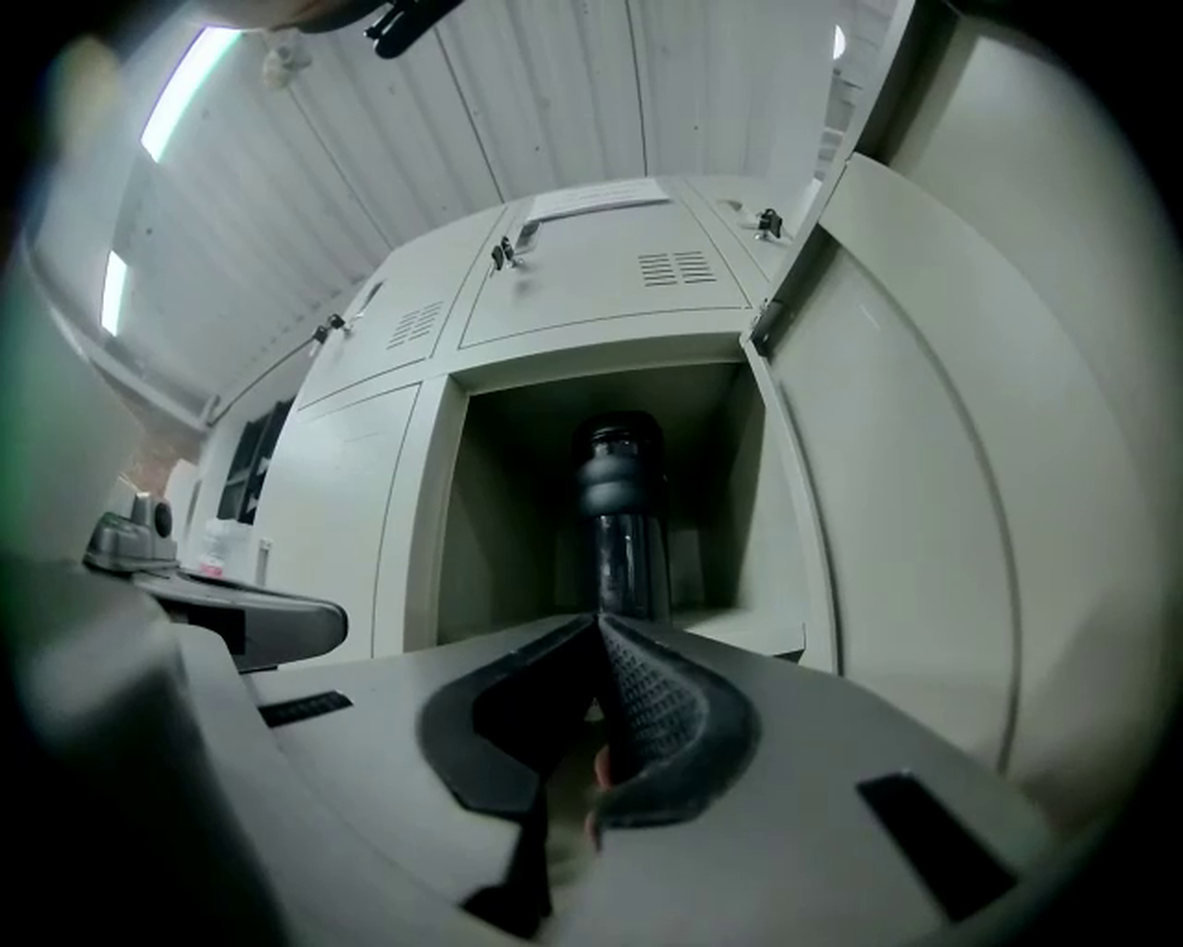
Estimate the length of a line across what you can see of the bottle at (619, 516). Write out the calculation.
Physical span ≈ 6.8 cm
Opposite edges: (583, 518), (663, 515)
Apparent span = √((663 - 583)² + (518 - 515)²) = 80 px
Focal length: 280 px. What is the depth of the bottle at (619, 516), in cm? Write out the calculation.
Distance = focal length · physical span / apparent span = 280 · 6.8 / 80 = 23.8 cm
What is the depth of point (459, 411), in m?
0.23
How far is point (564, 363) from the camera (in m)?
0.22
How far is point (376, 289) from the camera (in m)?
0.36
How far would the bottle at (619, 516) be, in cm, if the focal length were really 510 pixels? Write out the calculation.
Distance = focal length · physical span / apparent span = 510 · 6.8 / 80 = 43.4 cm
